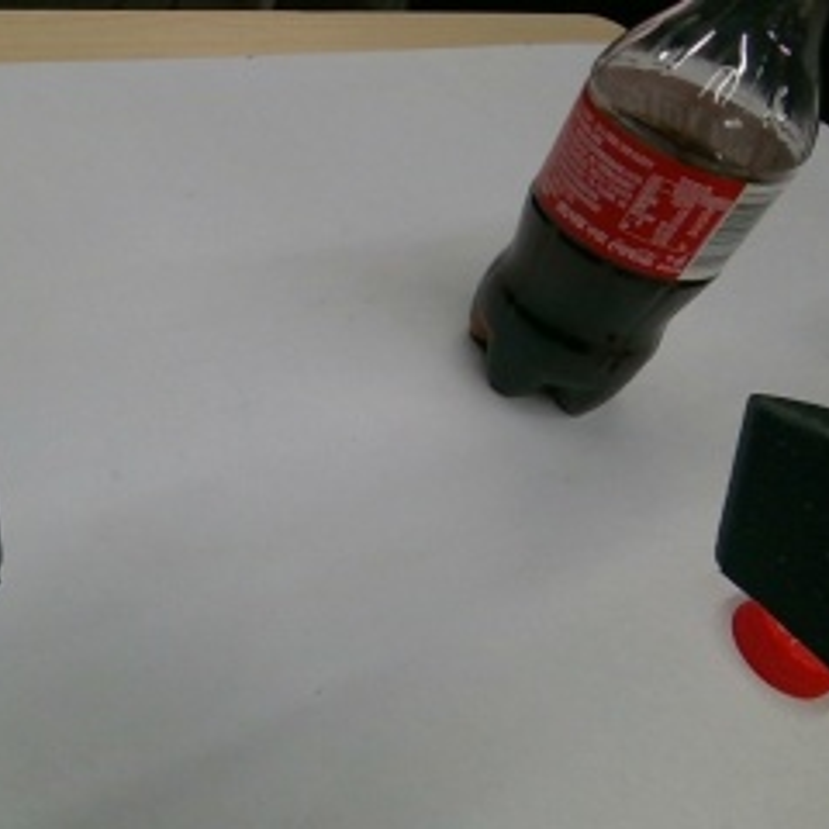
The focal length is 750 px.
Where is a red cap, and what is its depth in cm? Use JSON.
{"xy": [789, 664], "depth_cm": 20.9}
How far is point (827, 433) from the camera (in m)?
0.08
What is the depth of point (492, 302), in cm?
25.7
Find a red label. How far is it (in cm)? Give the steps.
Location: (640, 205)
Edge pixels: (553, 150), (706, 238)
Apparent span = sqrt((706 - 553)**2 + (238 - 150)**2) = 177 px
True span ~ 5.0 cm
Distance = focal length * true span / apparent span = 750 * 5.0 / 177 = 21.2 cm
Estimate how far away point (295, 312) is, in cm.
26.7
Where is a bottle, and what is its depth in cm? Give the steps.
Location: (685, 143)
Edge pixels: (566, 122), (734, 249)
Apparent span = sqrt((734 - 566)**2 + (249 - 122)**2) = 211 px
True span ~ 6.0 cm
Distance = focal length * true span / apparent span = 750 * 6.0 / 211 = 21.3 cm
